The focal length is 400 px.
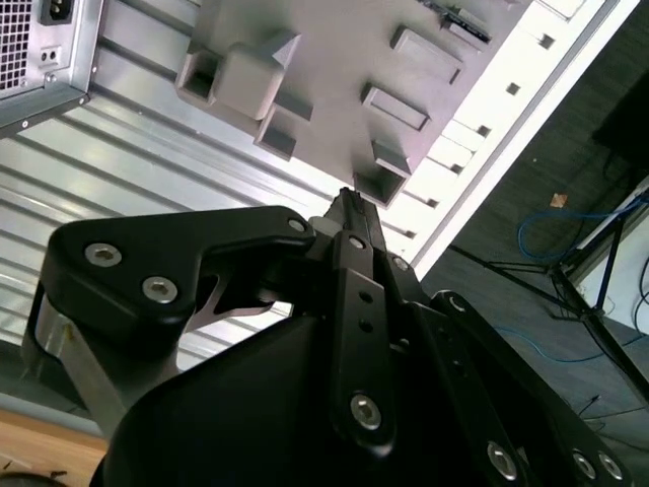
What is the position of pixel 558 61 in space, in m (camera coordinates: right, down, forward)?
(0.189, -0.144, 0.319)

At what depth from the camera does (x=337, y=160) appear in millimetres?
363

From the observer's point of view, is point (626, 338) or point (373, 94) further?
point (626, 338)

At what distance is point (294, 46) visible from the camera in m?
0.309

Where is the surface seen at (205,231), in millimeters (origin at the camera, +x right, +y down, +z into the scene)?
(-28, -2, 96)

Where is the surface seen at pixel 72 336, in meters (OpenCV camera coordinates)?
(-0.048, 0.018, 0.075)

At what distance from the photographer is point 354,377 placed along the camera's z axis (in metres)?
0.071

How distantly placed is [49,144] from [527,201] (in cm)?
130.3

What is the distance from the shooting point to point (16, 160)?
38.3 centimetres

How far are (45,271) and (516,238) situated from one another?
1481 mm

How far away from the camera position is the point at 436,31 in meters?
0.305

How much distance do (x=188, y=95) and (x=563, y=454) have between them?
307 millimetres

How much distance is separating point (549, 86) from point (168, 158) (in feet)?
1.114

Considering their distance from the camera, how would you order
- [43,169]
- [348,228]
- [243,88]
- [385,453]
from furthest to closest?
[43,169], [243,88], [348,228], [385,453]

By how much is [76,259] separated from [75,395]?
0.106 feet

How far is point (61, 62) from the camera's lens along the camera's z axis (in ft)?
1.022

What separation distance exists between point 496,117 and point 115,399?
1.174ft

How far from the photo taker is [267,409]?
2.60 inches

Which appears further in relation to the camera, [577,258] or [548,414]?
[577,258]

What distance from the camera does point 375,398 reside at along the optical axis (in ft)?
0.228

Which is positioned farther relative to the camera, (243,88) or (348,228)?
(243,88)

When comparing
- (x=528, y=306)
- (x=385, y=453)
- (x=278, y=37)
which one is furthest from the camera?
(x=528, y=306)

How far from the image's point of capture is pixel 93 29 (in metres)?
0.312
